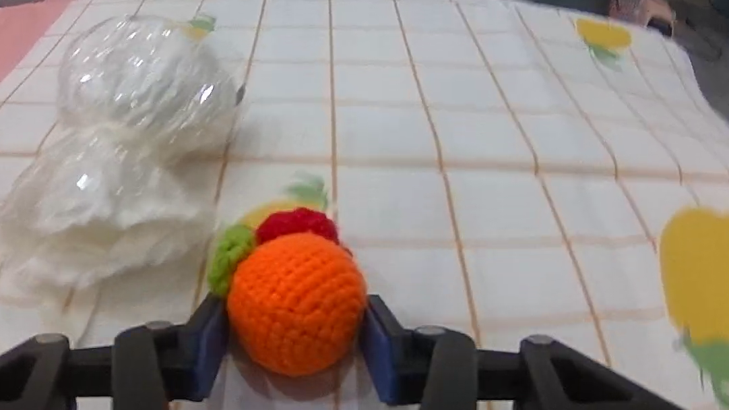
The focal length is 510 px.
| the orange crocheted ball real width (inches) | 1.3 |
